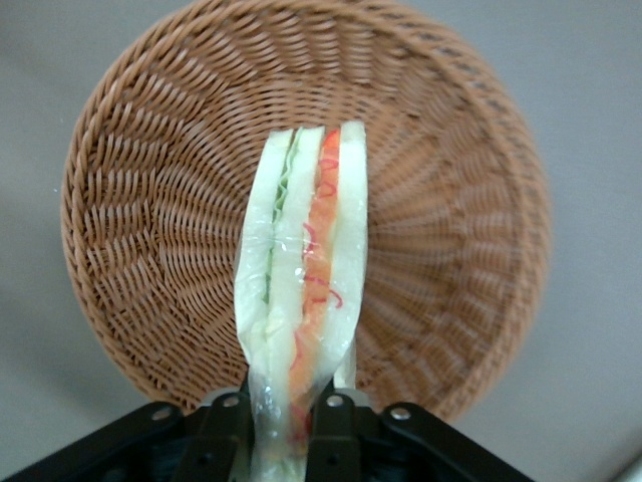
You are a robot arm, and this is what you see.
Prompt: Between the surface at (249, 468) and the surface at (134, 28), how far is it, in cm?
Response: 27.9

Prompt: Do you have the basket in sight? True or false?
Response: True.

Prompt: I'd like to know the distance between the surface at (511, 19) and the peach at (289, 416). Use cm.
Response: No peach in this image.

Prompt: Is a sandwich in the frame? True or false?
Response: True.

